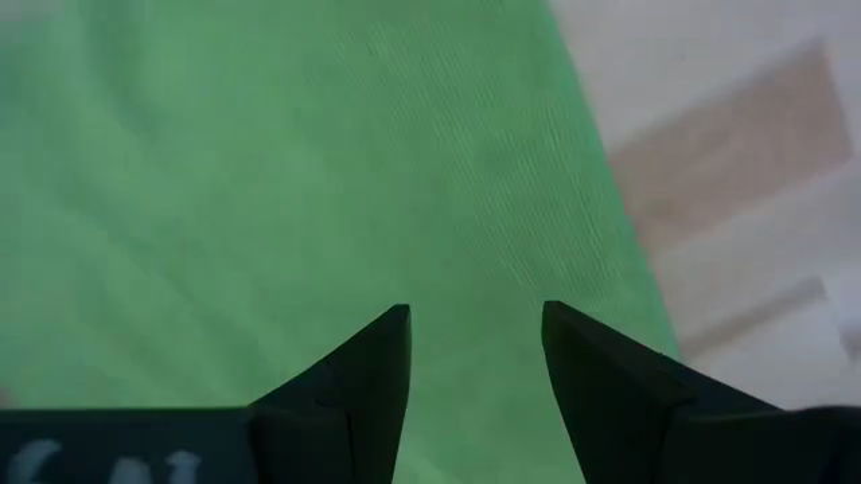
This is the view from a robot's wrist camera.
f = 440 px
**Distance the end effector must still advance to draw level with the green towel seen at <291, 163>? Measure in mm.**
80 mm.

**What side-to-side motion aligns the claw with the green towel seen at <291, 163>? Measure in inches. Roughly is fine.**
3 in left.

